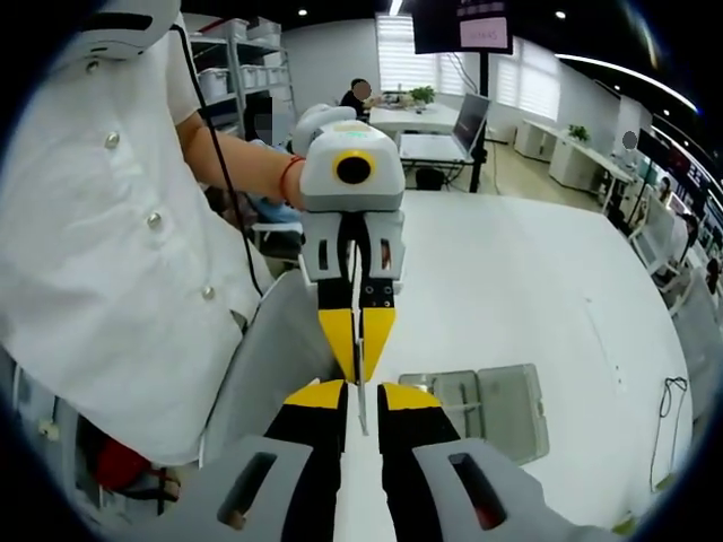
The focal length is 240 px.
Is it the box at (488, 402) or the point at (238, 425) that's farther from the camera?
Answer: the box at (488, 402)
Is it the point at (249, 98) or the point at (450, 210) that's farther from the camera?
Answer: the point at (249, 98)
Is it the point at (267, 176) or the point at (443, 110) that's farther from the camera?
Answer: the point at (443, 110)
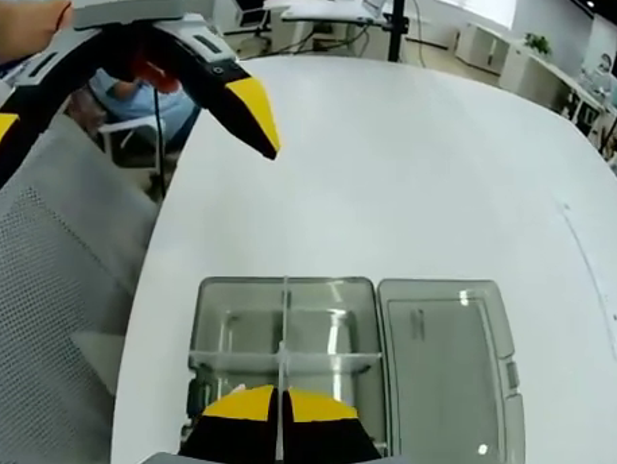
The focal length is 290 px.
Is it the point at (505, 378) or the point at (88, 236) that's farther from the camera?
Answer: the point at (88, 236)
Is it the box at (231, 323) or the point at (369, 258) that's farther from the camera?
Answer: the point at (369, 258)
Is it the point at (441, 304) or the point at (406, 138) that's farther from the camera?
Answer: the point at (406, 138)
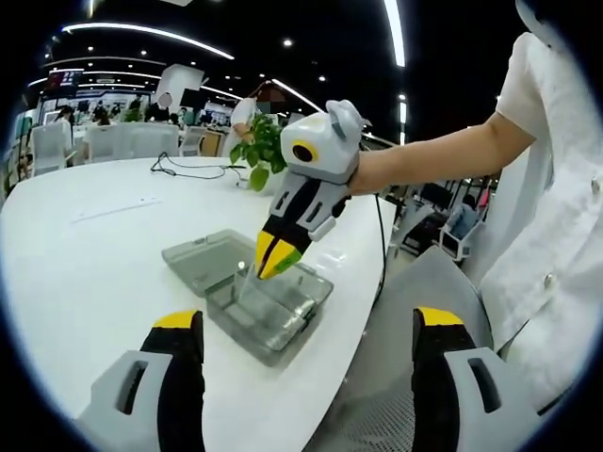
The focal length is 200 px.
Is it the point at (394, 120) or the point at (236, 379) that's farther from the camera?
Answer: the point at (394, 120)
Is it the point at (397, 366) or the point at (232, 372) that's farther from the camera?
Answer: the point at (397, 366)
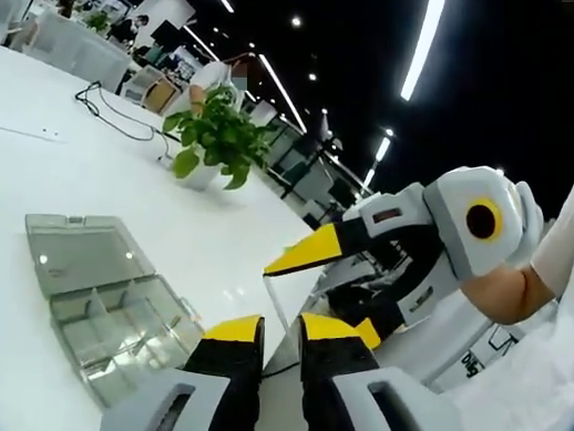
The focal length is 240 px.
Is it the point at (248, 300) or the point at (420, 361) that's farther from the camera?
Answer: the point at (420, 361)
Is it the point at (316, 80) or the point at (140, 207) that's farther from the camera?
Answer: the point at (316, 80)
